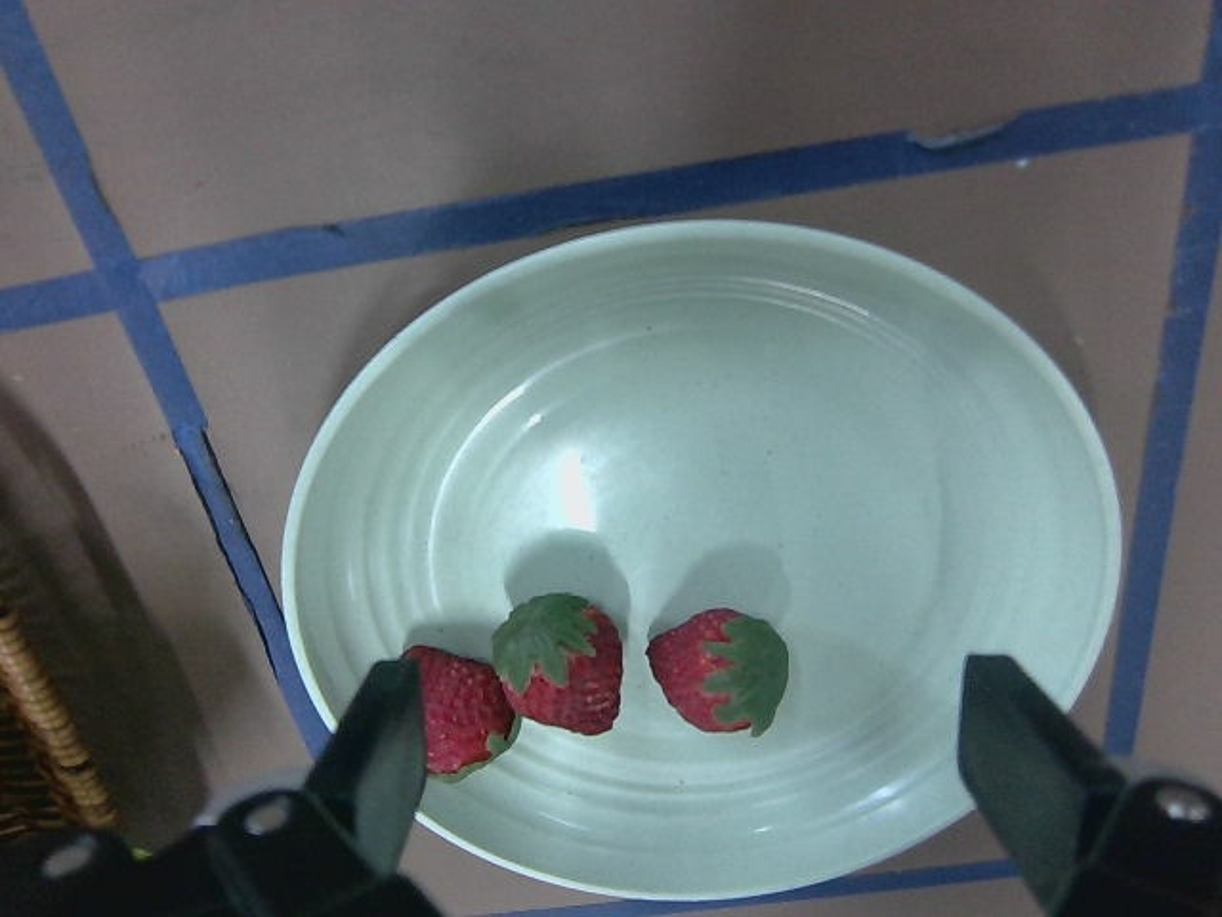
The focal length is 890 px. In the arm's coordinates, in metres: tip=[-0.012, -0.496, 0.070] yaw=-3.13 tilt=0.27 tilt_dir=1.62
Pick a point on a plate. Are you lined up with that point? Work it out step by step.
Plate: pixel (663, 421)
Spot straight below the gripper: (674, 489)
Error right in the image ≈ -0.003 m
Error up in the image ≈ 0.019 m
Image right, in the arm's axes = (cos(yaw), sin(yaw)) = (cos(-3.13), sin(-3.13)) = (-1.000, -0.012)
Image up, in the arm's axes = (-sin(yaw), cos(yaw)) = (0.012, -1.000)
Move = error right × image right + error up × image up = -0.003 × (-1.000, -0.012) + 0.019 × (0.012, -1.000) = (0.003, -0.019) m
Goal = tip + move = (-0.012, -0.496) + (0.003, -0.019) = (-0.009, -0.515) m
Length of the move = √(0.003² + (-0.019)²) = 0.019 m
Lined up (within 0.02 m)? 0.019 < 0.02, so yes
